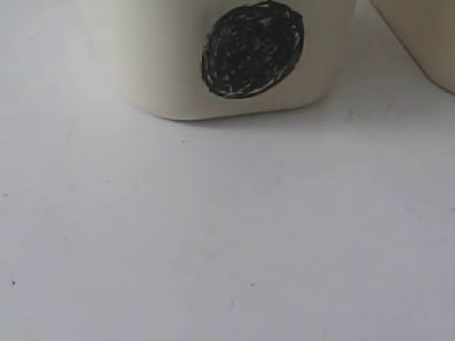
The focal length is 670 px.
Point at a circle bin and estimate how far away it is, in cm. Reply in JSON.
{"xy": [222, 19], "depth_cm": 43.5}
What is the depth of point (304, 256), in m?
0.39
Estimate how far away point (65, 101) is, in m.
0.48
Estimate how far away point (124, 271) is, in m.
0.36
